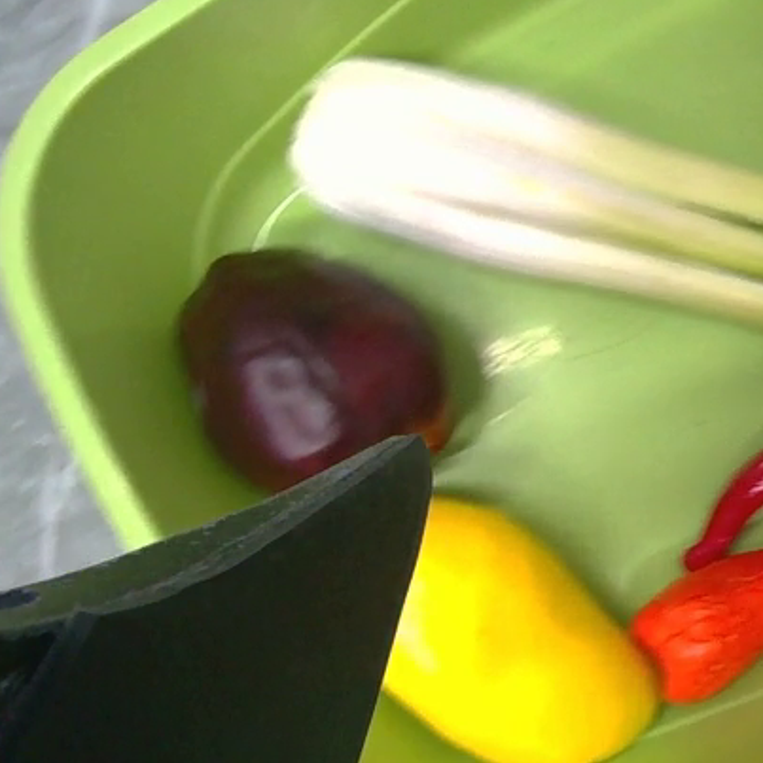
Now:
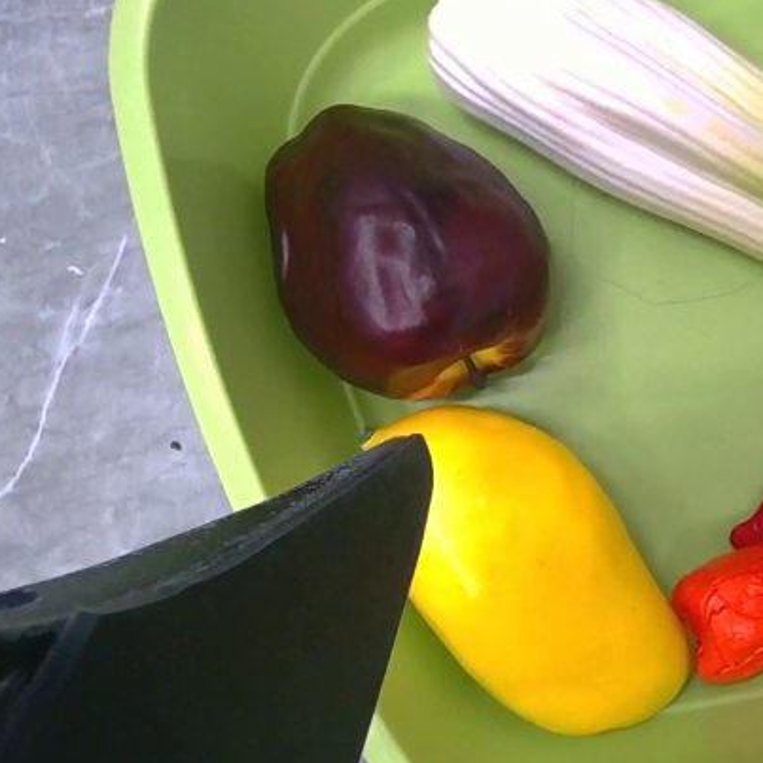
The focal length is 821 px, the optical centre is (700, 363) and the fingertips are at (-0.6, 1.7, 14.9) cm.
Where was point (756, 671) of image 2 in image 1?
[718, 687]
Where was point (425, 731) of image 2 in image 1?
out of view
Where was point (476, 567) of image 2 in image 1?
[429, 647]
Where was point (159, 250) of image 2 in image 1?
[80, 429]
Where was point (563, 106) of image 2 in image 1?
[430, 208]
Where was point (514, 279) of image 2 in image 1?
[404, 384]
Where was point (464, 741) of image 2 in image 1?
out of view
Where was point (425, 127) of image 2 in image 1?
[305, 258]
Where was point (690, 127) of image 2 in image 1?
[549, 202]
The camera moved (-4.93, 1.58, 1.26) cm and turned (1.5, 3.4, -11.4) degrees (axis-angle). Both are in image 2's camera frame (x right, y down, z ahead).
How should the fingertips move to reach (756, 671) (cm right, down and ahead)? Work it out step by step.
Same point in image 1: (718, 687)
Lens distortion: small
Without the rotation = (718, 687) rotated by (-1.5, -3.4, 11.4) degrees = (602, 705)
Disparity in x = 602 - 756 = -154 px
Pixels from centre = 602 - 700 = -98 px
Depth = (focal length * move right - pixels from centre * move ahead) / disparity = (821 * (-4.93) - (-98) * 1.26) / (-154) = (-4047.53 - (-123.48)) / (-154) = -3924.05 / (-154) = 25.5 cm
Right of the camera = (x - centre x) * depth / focal length = (756 - 700) * 25.5 / 821 = 1.7 cm
Down from the camera = (y - centre y) * depth / focal length = (671 - 363) * 25.5 / 821 = 9.6 cm
From the fingertips = (right, down, depth) - fingertips = (1.7, 9.6, 25.5) - (-0.6, 1.7, 14.9) = (2.3, 7.9, 10.6) cm
Between the fingers? no
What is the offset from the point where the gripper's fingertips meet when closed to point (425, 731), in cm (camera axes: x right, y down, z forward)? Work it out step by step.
Same point in image 1: out of view, so can't triangulate
Depth ≈ 20.5 cm
Right of the camera = (x - centre x) * depth / focal length = (425 - 700) * 20.5 / 821 = -6.9 cm
Down from the camera = (y - centre y) * depth / focal length = (731 - 363) * 20.5 / 821 = 9.2 cm
From the fingertips = (right, down, depth) - fingertips = (-6.9, 9.2, 20.5) - (-0.6, 1.7, 14.9) = (-6.3, 7.5, 5.6) cm
Between the fingers? no
